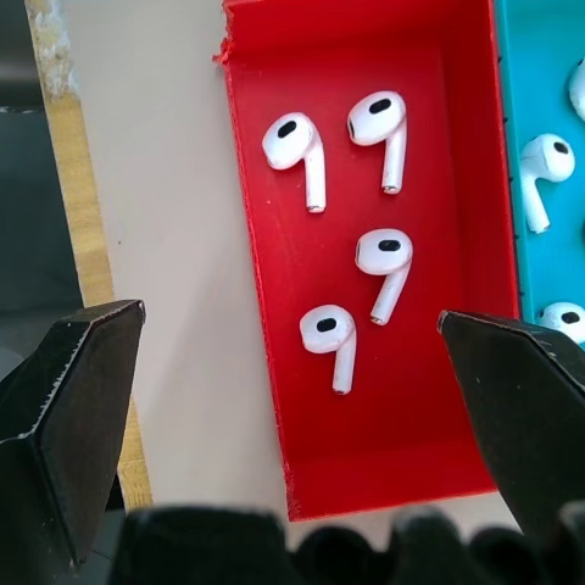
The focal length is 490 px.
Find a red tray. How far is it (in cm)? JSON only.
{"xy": [391, 444], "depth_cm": 16.7}
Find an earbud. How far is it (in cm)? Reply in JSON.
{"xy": [378, 116], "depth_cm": 14.8}
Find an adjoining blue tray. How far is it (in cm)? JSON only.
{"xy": [551, 267], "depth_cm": 16.6}
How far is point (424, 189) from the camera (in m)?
0.161
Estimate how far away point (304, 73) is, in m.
0.156
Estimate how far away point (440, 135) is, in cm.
15.9
